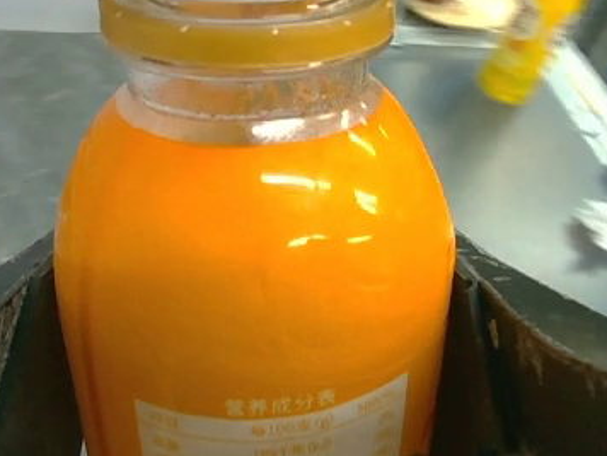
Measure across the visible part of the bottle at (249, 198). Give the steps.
Physical span ≈ 5.6 cm
Endpoints: (62, 198), (444, 198)
Apparent span = 444 − 62 = 382 px
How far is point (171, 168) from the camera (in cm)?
8.5
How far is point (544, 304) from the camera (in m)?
0.09
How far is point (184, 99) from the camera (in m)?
0.09
